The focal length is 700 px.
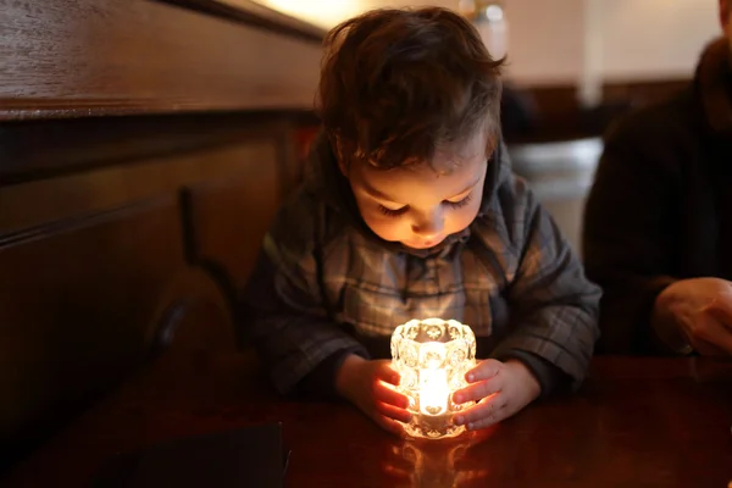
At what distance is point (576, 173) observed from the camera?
2.12 m

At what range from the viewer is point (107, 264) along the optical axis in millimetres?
910

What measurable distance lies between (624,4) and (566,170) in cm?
137

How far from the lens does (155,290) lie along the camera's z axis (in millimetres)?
1049

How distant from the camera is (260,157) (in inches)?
60.9

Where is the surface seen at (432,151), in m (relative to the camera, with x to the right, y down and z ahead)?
(0.06, -0.08, 0.60)

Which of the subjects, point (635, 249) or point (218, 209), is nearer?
point (635, 249)

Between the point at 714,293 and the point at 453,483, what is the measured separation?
368 mm

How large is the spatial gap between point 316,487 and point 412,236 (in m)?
0.24

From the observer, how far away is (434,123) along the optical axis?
59cm

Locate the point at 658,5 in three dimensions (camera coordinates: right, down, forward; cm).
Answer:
(127, -104, 307)

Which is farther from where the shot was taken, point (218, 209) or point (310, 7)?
point (310, 7)

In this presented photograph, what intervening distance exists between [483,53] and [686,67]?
2868 millimetres

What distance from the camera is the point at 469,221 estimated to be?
686 millimetres

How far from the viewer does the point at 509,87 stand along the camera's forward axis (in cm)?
242

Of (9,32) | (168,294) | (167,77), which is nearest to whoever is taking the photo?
(9,32)

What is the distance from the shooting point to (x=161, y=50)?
0.83m

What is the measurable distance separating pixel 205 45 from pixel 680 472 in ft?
2.50

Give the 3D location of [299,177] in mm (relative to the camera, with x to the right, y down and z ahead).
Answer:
(-168, -168, 1776)

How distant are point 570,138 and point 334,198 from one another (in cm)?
166

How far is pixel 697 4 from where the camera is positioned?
3.03 meters

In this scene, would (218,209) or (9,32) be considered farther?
(218,209)

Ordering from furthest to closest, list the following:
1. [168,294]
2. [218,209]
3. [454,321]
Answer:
[218,209], [168,294], [454,321]
